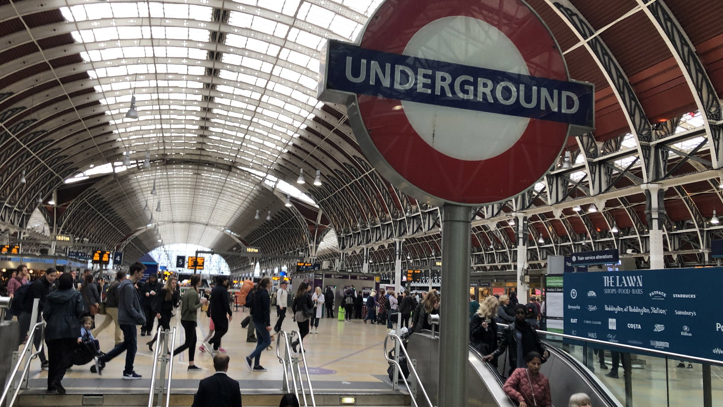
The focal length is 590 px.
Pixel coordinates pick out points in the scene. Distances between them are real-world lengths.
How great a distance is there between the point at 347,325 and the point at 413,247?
35193 millimetres

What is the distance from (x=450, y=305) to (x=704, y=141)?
19.2 m

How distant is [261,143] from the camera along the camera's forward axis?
44.1m

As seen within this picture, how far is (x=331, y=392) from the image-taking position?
8.64m

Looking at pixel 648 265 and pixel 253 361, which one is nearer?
pixel 253 361

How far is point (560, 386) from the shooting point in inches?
330

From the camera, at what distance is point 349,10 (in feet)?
78.5

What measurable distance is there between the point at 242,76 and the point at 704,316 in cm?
2875

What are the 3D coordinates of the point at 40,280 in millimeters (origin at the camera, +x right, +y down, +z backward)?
(-5429, 1304, -9906)

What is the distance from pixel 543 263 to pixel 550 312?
37080 millimetres

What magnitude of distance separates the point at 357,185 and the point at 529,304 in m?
29.2

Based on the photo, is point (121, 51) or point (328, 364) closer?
point (328, 364)

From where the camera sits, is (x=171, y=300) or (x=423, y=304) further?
(x=171, y=300)

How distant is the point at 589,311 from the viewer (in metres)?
10.9

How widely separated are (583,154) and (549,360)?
14597mm

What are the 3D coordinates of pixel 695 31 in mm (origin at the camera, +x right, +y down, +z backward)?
(9431, -4857, -16531)

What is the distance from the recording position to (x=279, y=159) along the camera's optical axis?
46.3 meters

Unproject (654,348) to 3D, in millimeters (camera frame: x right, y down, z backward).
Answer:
(4603, 2279, -9188)

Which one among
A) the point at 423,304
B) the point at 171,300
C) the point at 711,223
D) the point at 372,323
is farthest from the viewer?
the point at 711,223

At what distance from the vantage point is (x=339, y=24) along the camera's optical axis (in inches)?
1006

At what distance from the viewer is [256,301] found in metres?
10.8

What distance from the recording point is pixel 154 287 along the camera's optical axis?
553 inches

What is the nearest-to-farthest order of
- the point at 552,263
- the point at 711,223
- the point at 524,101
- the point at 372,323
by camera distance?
the point at 524,101 → the point at 552,263 → the point at 372,323 → the point at 711,223
